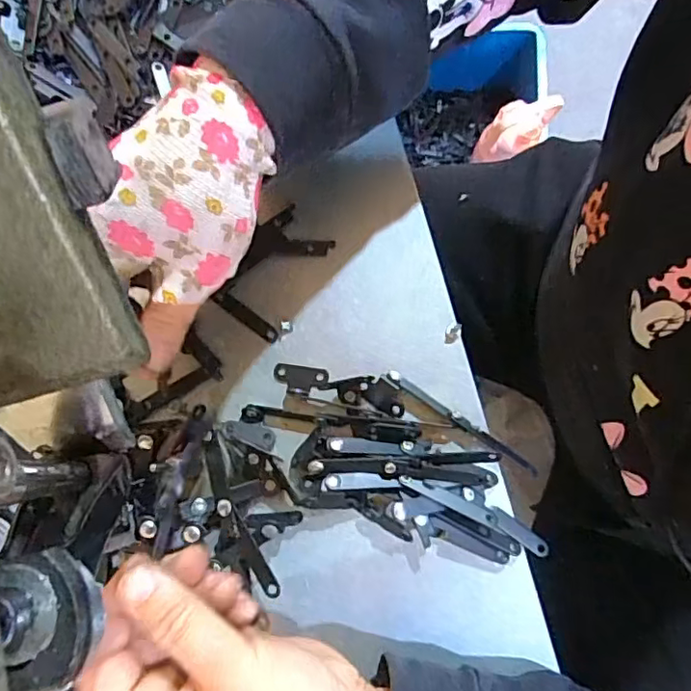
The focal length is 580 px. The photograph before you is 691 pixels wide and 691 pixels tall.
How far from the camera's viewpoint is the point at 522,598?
11.33 inches

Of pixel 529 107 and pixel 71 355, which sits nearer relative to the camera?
pixel 71 355

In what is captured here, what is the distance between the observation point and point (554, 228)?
0.486 meters

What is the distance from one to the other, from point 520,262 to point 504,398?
166 mm

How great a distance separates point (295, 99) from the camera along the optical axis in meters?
0.244

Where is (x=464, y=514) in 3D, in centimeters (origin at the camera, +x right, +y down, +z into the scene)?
(5.9, 8.4, 28.9)

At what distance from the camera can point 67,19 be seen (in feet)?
1.176

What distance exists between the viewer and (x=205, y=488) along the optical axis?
0.292 meters

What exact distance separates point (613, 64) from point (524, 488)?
1.934 ft

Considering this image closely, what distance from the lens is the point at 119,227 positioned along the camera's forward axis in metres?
0.217

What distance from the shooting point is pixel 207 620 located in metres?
0.214

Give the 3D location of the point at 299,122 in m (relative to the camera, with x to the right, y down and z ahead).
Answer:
(-0.020, -0.096, 0.250)

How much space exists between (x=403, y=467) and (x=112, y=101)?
0.897ft

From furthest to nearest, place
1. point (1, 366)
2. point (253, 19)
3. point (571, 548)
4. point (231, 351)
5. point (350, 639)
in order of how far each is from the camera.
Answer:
point (571, 548)
point (231, 351)
point (350, 639)
point (253, 19)
point (1, 366)

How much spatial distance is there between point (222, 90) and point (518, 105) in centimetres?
76.7

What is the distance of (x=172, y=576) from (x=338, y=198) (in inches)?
8.44

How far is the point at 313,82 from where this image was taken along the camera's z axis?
0.242 m

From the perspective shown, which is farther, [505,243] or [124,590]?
[505,243]

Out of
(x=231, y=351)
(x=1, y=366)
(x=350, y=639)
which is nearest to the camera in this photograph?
(x=1, y=366)

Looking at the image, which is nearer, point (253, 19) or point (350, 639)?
point (253, 19)

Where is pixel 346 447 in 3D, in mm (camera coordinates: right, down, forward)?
(0, 51, 291)

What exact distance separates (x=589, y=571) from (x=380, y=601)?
25.5 cm

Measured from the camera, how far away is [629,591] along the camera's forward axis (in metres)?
0.454
